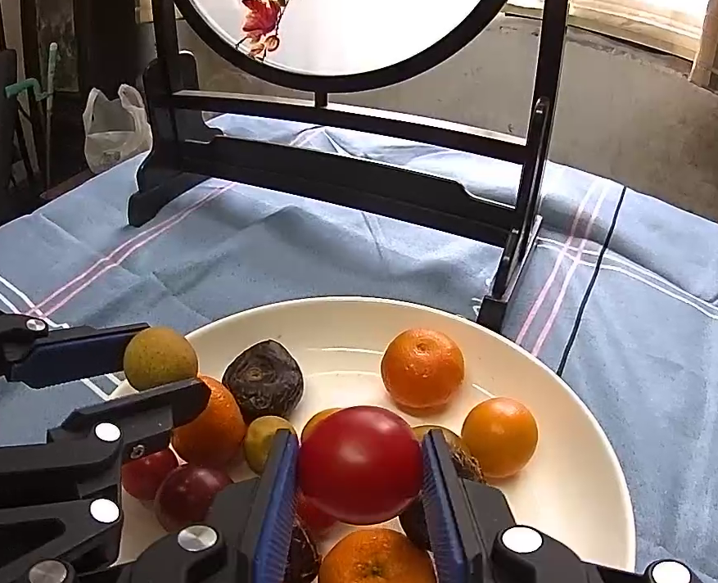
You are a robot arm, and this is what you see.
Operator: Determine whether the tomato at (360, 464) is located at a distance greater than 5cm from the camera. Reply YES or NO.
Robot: YES.
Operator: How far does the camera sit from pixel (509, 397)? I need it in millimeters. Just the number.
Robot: 255
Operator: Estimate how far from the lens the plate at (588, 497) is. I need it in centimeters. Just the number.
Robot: 19.9
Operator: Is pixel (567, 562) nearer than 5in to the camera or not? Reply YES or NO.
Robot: YES.
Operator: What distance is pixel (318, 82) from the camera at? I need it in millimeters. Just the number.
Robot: 364
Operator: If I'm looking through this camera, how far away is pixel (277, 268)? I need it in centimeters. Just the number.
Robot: 38.4
